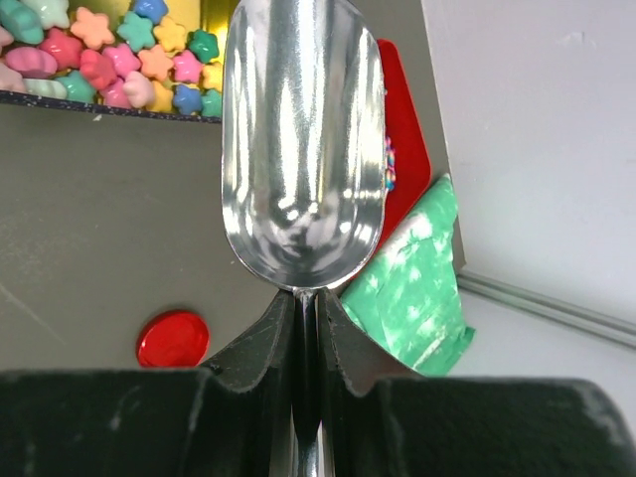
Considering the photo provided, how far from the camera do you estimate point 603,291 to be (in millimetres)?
572

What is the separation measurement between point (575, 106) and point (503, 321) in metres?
0.382

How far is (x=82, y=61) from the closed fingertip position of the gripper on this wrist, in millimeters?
218

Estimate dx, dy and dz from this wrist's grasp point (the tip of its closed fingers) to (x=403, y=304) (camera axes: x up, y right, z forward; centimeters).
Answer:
(-7.0, 12.8, 41.4)

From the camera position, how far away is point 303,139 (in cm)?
11.8

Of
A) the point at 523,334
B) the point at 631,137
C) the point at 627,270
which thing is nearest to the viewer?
the point at 631,137

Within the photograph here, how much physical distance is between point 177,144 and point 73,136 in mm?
75

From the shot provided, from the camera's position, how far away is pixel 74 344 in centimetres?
30.1

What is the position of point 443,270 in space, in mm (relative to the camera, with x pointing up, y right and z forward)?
(-46, 199, 615)

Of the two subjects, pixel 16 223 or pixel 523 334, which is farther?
pixel 523 334

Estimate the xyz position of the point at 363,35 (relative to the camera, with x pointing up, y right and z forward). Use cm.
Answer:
(6.2, 1.4, 11.5)

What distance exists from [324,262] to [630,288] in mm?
602

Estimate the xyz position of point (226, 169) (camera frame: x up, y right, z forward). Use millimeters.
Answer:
(23, -29, 125)

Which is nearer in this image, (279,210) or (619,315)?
(279,210)

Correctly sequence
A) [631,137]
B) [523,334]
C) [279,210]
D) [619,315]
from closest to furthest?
[279,210] → [631,137] → [619,315] → [523,334]

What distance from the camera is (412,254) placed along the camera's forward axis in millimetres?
549

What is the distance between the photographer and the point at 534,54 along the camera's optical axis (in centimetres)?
43.2

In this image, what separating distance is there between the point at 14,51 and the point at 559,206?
59.8 centimetres

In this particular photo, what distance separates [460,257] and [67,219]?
2.076 ft

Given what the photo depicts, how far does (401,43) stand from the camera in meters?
0.472

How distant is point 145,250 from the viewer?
32.1 cm

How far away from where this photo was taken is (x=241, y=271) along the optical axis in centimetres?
39.3

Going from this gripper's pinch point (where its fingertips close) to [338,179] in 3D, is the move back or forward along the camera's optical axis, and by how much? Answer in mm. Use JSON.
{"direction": "back", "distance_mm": 26}

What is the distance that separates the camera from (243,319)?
0.409 m

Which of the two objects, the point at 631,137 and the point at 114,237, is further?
the point at 631,137

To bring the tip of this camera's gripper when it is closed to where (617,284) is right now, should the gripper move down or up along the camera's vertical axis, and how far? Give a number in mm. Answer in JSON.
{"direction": "down", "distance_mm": 41}

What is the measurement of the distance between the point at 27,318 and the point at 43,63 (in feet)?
0.568
